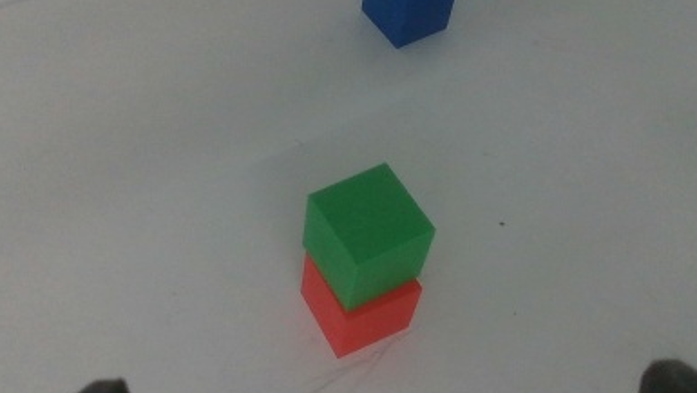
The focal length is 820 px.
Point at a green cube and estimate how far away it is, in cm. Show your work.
Position in the image: (370, 230)
Edge pixels: (341, 181), (393, 286)
Apparent span = sqrt((393 - 341)^2 + (286 - 181)^2) = 117 px
Real span ≈ 6.7 cm
Depth = focal length * real span / apparent span = 820 * 6.7 / 117 = 47.0 cm
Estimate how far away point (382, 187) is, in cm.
45.2
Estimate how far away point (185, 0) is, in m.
0.667
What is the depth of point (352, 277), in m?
0.439
